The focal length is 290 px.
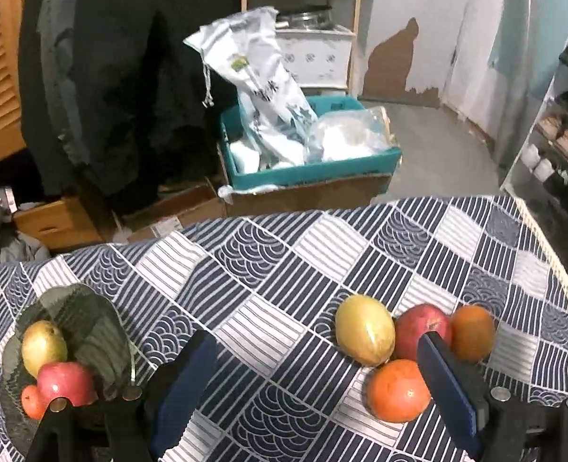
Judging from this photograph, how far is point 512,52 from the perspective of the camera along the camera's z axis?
38.80 inches

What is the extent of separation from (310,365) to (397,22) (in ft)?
5.590

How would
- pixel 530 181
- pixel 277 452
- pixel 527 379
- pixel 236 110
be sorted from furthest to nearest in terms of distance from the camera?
pixel 530 181 → pixel 236 110 → pixel 527 379 → pixel 277 452

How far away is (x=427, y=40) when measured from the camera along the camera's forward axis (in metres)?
1.290

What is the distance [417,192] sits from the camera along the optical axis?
103.8cm

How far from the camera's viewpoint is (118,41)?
1.198 ft

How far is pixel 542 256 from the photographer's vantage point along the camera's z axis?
13.41 inches

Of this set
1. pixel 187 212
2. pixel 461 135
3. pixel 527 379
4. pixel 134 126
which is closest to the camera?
pixel 527 379

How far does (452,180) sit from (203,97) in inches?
41.81

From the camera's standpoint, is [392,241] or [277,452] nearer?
[277,452]

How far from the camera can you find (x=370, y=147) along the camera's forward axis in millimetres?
572

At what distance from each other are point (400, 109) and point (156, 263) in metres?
1.667

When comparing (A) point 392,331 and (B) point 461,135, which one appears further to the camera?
(B) point 461,135

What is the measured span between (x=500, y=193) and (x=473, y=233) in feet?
3.224

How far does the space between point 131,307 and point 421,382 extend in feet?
1.084

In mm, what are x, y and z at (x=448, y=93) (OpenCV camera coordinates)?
(1045, -937, 1531)

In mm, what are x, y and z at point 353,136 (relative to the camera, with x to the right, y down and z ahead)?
(141, -200, 573)

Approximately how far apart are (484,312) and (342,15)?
880mm

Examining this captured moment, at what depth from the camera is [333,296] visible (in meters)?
0.335

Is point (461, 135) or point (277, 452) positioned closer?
point (277, 452)

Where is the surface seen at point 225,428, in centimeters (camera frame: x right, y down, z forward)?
(-5.8, 17.7, 21.7)

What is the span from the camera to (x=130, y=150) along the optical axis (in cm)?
52.7

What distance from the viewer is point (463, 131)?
1432 mm
